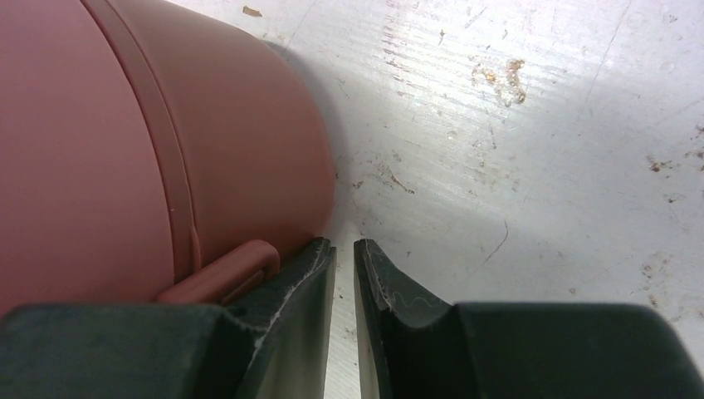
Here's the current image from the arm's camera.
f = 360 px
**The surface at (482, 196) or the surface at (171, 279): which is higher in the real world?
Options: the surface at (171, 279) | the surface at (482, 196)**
the surface at (171, 279)

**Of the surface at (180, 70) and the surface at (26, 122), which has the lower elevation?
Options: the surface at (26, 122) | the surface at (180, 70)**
the surface at (180, 70)

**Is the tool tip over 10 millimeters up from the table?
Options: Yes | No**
Yes

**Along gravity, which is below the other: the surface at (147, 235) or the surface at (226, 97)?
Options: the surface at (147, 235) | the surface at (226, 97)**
the surface at (226, 97)

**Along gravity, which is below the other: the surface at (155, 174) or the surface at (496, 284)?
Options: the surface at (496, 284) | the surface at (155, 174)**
the surface at (496, 284)

